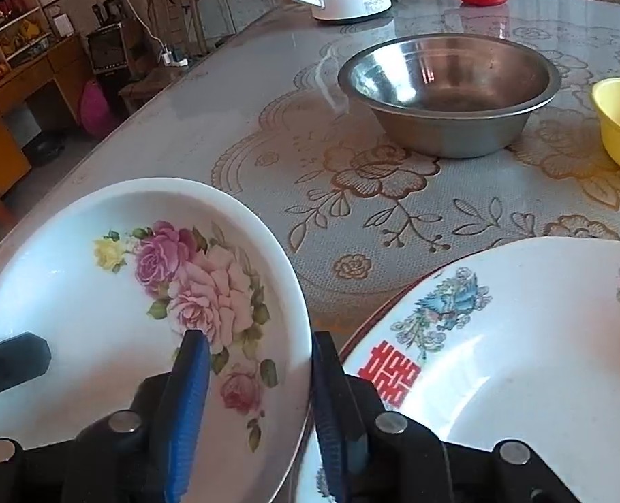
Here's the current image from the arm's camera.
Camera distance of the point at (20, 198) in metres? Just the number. 2.21
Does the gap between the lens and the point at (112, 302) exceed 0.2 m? no
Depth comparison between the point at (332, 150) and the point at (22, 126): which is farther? point at (22, 126)
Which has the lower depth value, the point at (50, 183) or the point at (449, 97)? point at (449, 97)
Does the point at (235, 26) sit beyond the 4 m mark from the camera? no
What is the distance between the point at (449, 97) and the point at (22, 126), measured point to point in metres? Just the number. 3.20
